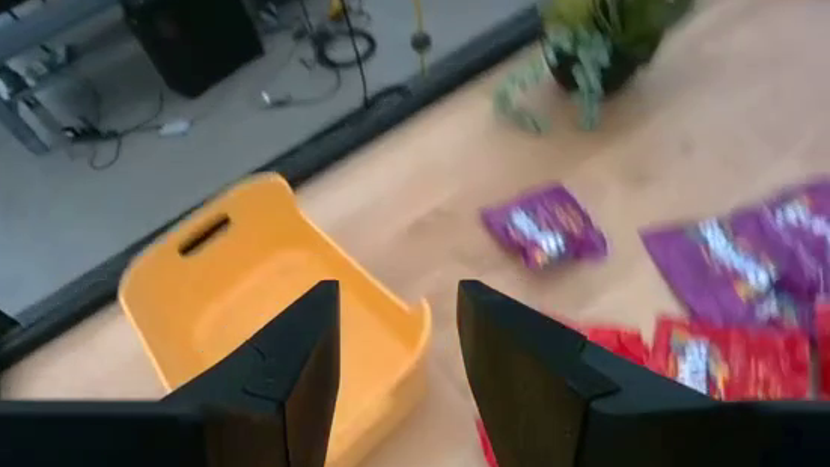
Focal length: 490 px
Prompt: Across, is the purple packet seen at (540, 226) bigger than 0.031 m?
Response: yep

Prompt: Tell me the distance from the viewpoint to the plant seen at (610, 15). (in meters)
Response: 0.376 m

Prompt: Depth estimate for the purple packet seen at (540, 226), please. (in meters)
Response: 0.344 m

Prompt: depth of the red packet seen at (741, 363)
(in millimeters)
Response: 258 mm

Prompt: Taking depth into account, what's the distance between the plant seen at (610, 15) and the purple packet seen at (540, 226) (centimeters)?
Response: 18.0 cm

